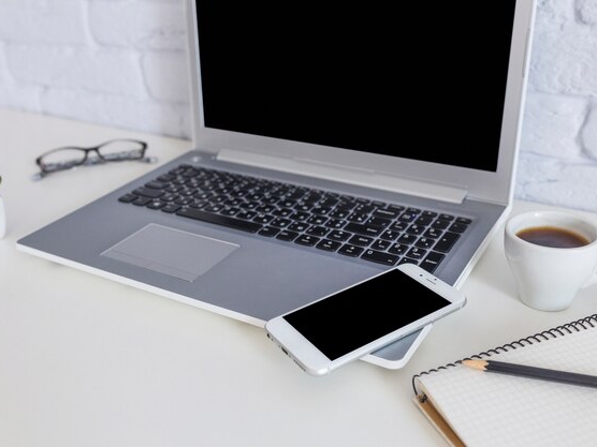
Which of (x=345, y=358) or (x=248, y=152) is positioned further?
(x=248, y=152)

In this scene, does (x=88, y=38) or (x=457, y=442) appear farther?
(x=88, y=38)

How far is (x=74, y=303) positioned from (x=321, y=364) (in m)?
0.27

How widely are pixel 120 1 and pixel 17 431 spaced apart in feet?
2.50

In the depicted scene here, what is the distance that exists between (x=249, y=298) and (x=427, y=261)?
0.17m

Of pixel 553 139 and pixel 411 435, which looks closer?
pixel 411 435

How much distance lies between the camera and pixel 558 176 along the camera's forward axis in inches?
29.8

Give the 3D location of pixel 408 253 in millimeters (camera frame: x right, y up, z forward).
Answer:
(108, -30, 598)

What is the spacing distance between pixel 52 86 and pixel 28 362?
79cm

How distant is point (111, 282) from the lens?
620 mm

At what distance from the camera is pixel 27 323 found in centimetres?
56

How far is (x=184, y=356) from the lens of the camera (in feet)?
1.68

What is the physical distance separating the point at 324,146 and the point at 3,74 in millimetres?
787

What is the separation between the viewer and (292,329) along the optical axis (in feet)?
1.61

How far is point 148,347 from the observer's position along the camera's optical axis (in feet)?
1.71

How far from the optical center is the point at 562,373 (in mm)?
434

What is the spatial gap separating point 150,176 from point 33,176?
0.19m

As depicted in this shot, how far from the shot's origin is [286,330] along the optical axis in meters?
0.49

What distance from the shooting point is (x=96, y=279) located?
24.6 inches

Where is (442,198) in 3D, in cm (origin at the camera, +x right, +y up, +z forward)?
(17, 3, 70)

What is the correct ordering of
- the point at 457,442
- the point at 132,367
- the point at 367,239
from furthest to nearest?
the point at 367,239 > the point at 132,367 > the point at 457,442

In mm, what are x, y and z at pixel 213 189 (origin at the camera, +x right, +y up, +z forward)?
(-108, 43, 772)

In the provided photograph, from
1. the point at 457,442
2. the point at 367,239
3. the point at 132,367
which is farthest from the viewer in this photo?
the point at 367,239
